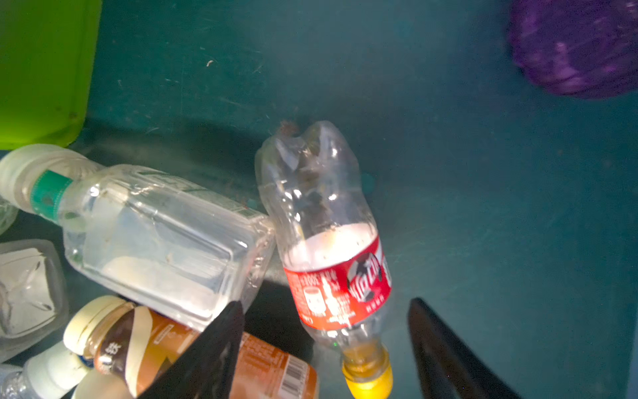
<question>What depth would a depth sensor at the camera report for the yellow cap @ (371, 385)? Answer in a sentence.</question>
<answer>The camera is 12.1 cm from the yellow cap @ (371, 385).</answer>
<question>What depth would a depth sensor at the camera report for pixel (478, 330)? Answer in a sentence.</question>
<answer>The camera is 17.8 cm from pixel (478, 330).</answer>
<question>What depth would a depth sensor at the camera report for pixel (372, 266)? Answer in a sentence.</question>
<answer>The camera is 11.6 cm from pixel (372, 266).</answer>
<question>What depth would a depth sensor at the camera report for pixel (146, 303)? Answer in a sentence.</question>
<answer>The camera is 11.5 cm from pixel (146, 303).</answer>
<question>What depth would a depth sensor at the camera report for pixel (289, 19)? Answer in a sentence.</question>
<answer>The camera is 16.2 cm from pixel (289, 19).</answer>
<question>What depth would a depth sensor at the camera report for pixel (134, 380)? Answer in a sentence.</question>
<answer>The camera is 13.0 cm from pixel (134, 380).</answer>
